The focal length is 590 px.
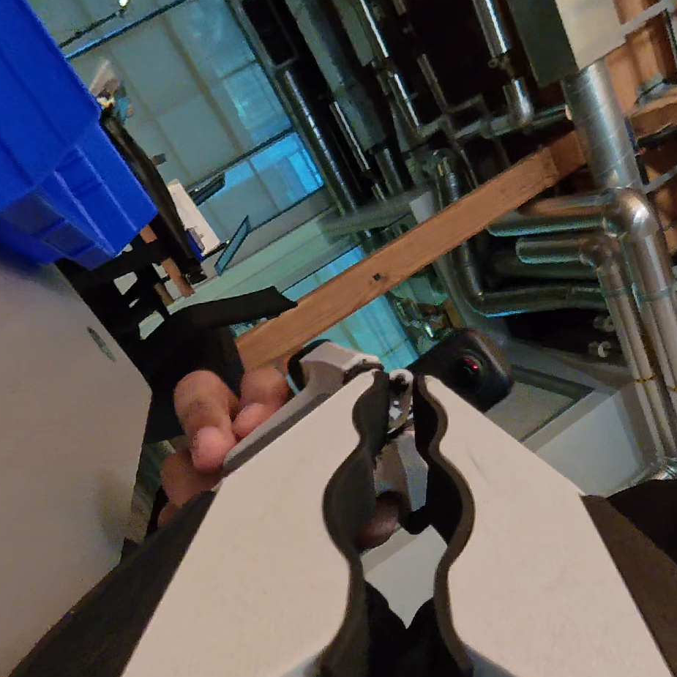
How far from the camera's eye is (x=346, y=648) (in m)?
0.067

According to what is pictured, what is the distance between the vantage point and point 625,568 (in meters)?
0.073

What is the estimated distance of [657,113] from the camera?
2853 millimetres

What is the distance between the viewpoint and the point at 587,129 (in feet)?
9.017

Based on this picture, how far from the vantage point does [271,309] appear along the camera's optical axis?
2182mm

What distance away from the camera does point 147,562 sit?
0.083 m

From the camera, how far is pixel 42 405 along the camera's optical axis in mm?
298

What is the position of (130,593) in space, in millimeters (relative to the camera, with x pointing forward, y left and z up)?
(77, 27, -35)

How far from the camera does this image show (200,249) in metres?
2.523

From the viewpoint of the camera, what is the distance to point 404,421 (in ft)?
0.499

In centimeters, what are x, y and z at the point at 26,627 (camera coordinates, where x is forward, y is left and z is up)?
(16.3, 8.5, -8.1)

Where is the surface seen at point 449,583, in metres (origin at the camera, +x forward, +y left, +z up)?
(0.075, -0.015, -0.034)
